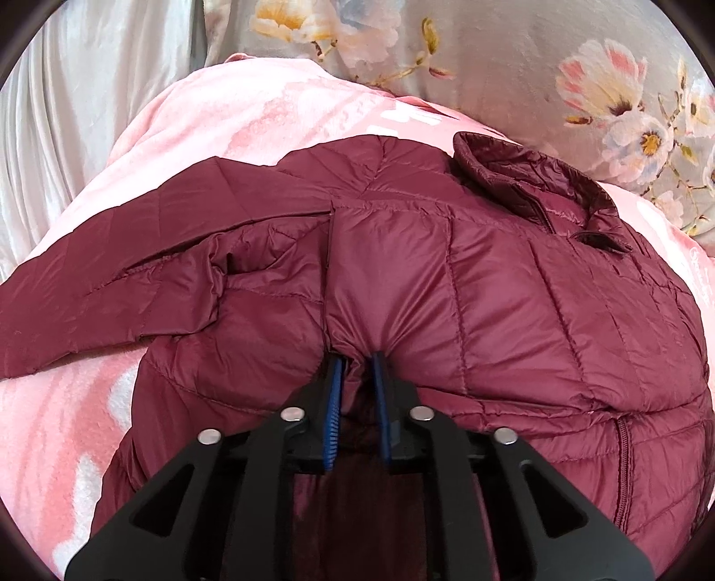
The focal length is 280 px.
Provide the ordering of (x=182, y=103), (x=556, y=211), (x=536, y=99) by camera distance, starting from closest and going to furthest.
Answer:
(x=556, y=211) → (x=182, y=103) → (x=536, y=99)

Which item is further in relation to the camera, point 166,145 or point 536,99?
point 536,99

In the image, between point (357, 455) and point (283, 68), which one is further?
point (283, 68)

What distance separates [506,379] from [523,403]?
0.050ft

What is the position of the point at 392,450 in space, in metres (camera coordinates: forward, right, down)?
(0.064, 0.009, 0.043)

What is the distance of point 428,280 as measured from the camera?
0.13 meters

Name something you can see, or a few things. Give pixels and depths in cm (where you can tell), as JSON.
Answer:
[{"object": "maroon quilted puffer jacket", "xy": [492, 304], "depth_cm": 12.4}, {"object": "pink blanket", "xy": [250, 116], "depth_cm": 27.7}, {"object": "pale curtain", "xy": [80, 90]}, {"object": "grey floral bedspread", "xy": [513, 57]}]

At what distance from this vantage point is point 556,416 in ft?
0.30

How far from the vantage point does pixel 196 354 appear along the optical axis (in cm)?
10.6

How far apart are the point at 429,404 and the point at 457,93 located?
1.702 ft

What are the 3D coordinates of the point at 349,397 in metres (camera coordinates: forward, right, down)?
(0.102, -0.003, 0.042)

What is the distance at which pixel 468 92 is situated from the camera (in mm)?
372

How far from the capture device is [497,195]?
0.21 meters

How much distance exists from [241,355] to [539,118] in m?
0.55

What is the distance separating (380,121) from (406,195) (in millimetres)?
228

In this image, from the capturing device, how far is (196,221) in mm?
152

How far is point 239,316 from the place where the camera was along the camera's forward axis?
0.12m

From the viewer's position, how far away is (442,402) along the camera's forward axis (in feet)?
0.33
